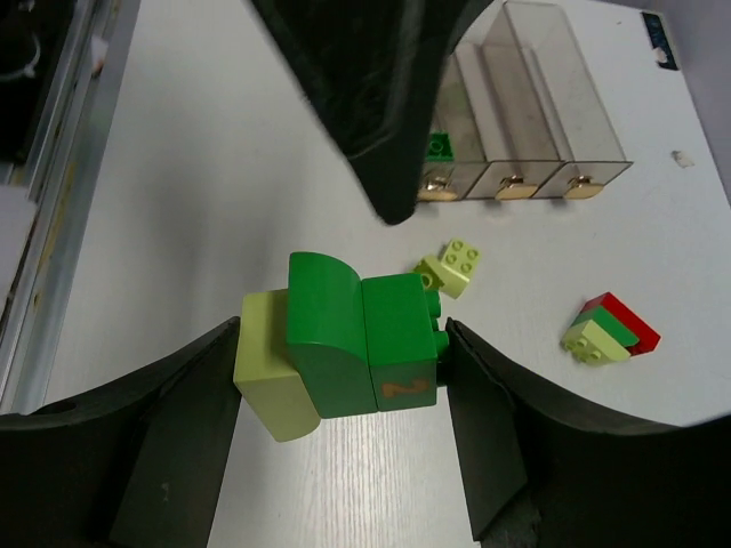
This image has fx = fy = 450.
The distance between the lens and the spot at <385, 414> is 36.9cm.
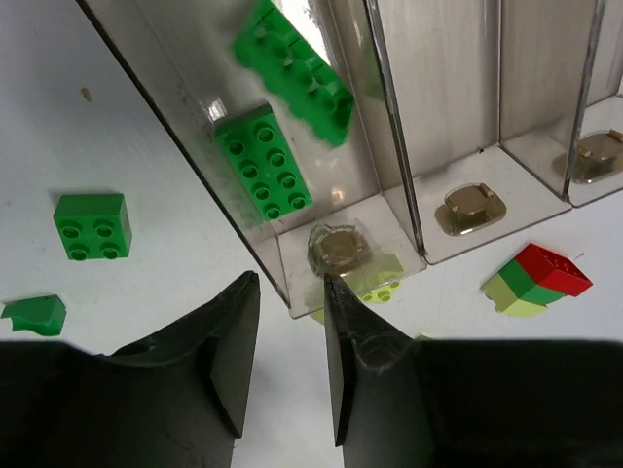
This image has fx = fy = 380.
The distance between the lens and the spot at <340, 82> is 17.7cm.
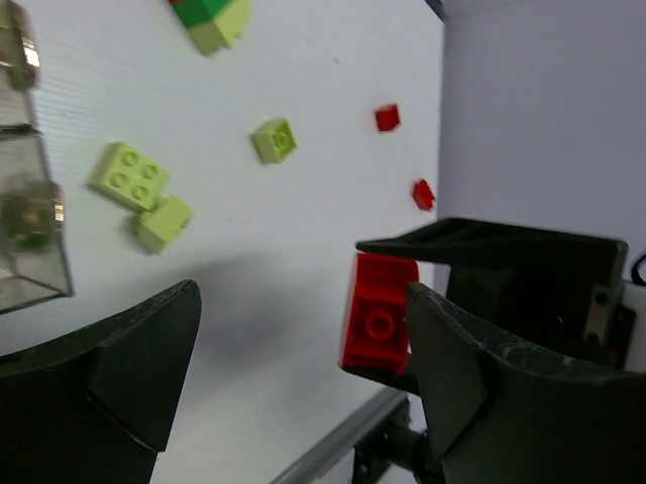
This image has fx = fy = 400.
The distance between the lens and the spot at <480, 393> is 8.0cm.
